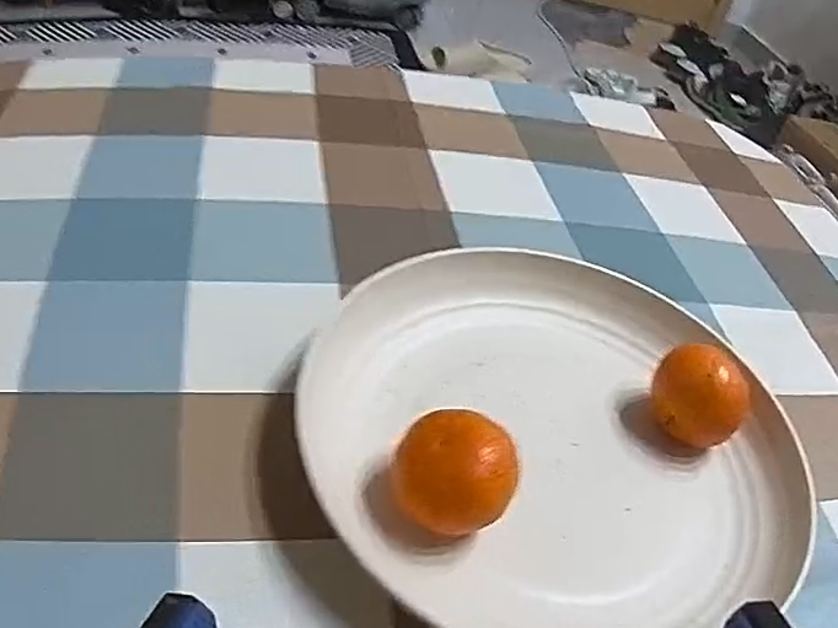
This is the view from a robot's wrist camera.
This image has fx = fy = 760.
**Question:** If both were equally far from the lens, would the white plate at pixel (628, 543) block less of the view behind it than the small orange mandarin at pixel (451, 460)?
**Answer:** no

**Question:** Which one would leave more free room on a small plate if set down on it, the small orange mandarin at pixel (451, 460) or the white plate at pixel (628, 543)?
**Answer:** the small orange mandarin

